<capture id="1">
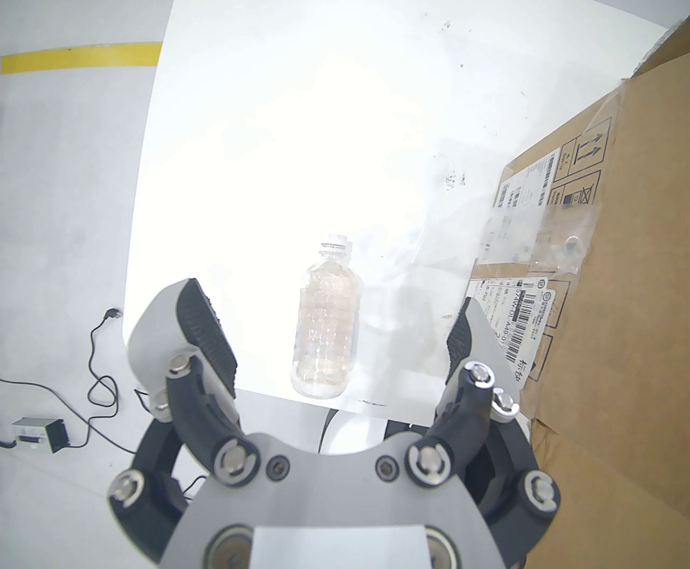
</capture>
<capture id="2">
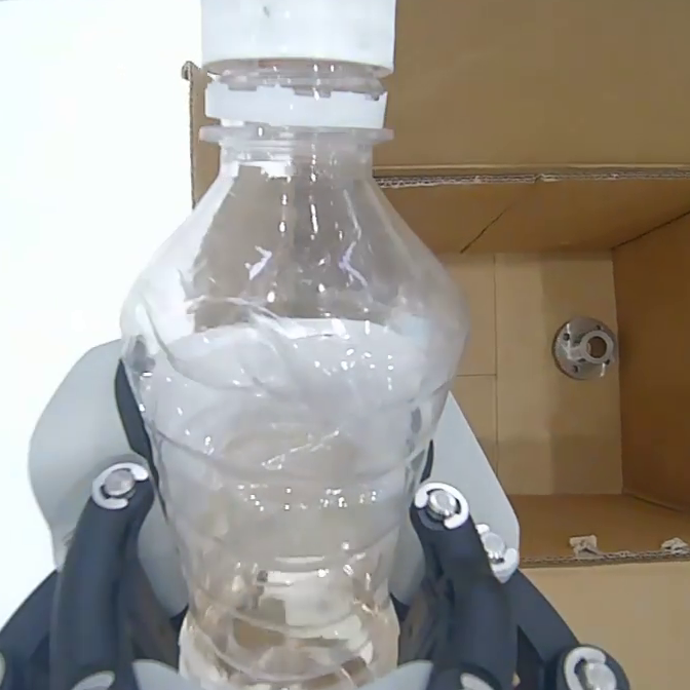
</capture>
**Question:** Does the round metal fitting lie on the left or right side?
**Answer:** right

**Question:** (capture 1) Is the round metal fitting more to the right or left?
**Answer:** left

